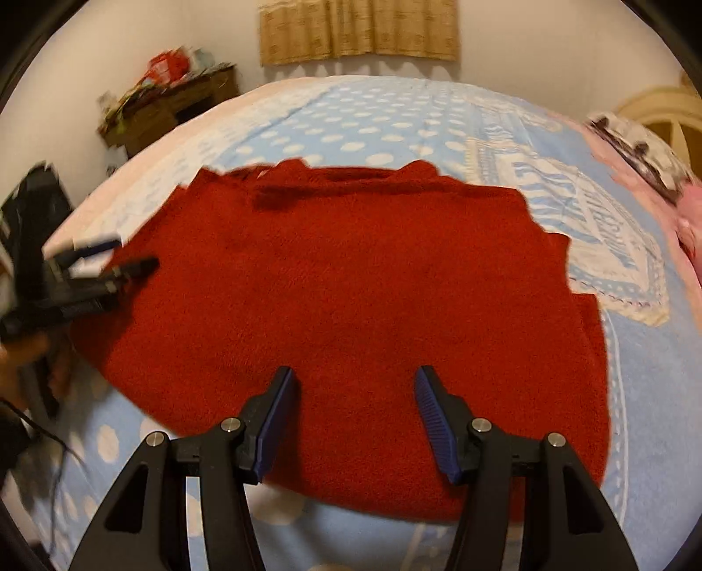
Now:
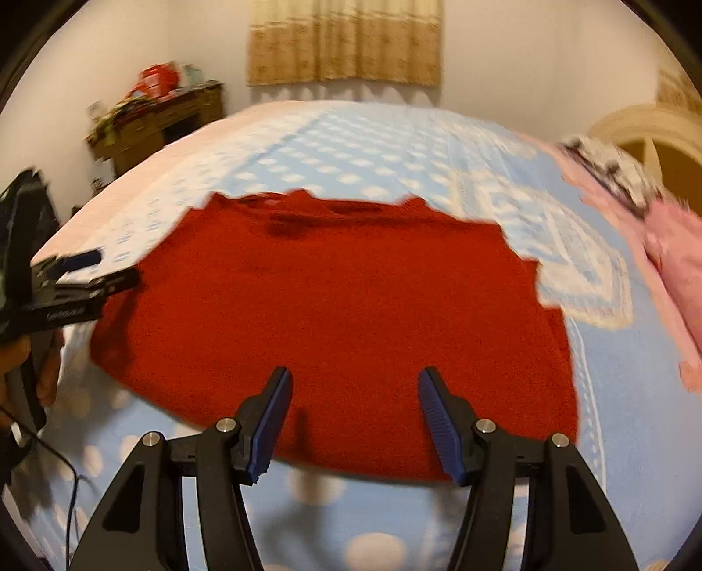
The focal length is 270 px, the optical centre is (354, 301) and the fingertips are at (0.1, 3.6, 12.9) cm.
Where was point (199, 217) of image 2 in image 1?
[184, 194]
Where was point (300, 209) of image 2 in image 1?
[291, 179]
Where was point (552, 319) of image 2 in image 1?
[583, 305]
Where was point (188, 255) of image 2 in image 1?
[173, 236]
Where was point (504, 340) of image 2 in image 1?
[522, 331]
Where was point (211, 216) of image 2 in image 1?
[196, 192]
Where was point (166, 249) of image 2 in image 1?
[152, 230]
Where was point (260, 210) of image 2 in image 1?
[247, 182]
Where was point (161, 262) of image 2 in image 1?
[148, 245]
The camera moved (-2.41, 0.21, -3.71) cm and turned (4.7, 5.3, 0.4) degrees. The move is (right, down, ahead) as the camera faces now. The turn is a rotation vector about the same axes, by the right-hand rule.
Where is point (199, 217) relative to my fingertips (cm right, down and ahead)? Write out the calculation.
In image 1: (184, 194)
Lens distortion: too large to triangulate
Depth: about 26.8 cm
Right of the camera: about -18.2 cm
Down from the camera: about -9.9 cm
Offset = (right, down, depth) - fingertips = (-18.2, -9.9, 26.8) - (0.1, 3.6, 12.9) = (-18.3, -13.5, 13.9) cm
Between the fingers? no
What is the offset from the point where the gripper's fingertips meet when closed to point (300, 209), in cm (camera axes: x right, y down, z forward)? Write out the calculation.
In image 1: (291, 179)
Lens distortion: too large to triangulate
Depth: about 28.5 cm
Right of the camera: about -6.0 cm
Down from the camera: about -10.3 cm
Offset = (right, down, depth) - fingertips = (-6.0, -10.3, 28.5) - (0.1, 3.6, 12.9) = (-6.1, -13.9, 15.6) cm
Between the fingers? no
